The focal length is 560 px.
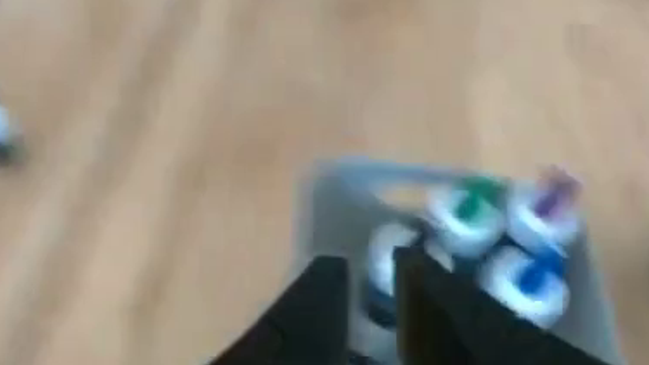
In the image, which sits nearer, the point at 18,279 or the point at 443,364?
the point at 443,364

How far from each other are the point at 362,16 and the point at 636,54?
24.5cm

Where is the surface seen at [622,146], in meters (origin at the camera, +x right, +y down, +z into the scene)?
(0.222, -0.027, 0.422)

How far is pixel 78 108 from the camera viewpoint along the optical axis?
14.78 inches

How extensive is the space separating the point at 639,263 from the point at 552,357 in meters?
0.34

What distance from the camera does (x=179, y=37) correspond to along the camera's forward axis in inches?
17.05

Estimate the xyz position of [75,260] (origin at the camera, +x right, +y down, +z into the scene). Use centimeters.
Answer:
(-13.6, 4.2, 30.7)

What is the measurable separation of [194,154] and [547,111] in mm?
267

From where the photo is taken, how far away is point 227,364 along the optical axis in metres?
0.06

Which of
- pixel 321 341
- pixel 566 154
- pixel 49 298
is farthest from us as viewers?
pixel 566 154

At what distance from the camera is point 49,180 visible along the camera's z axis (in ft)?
1.11

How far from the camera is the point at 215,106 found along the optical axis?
392mm

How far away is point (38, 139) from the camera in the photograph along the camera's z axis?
1.163 feet

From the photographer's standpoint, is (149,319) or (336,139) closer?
(149,319)

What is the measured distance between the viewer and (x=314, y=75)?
1.399 feet

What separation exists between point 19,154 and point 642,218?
0.41m

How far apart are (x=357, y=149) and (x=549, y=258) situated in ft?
0.59

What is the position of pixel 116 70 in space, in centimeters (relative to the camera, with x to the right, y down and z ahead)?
(-14.9, -8.1, 40.2)

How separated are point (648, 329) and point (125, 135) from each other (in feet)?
1.11

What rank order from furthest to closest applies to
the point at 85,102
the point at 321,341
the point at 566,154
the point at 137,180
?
the point at 566,154 → the point at 85,102 → the point at 137,180 → the point at 321,341

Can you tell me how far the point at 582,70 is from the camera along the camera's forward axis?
47.4 cm

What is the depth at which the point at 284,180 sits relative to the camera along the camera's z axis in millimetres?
361
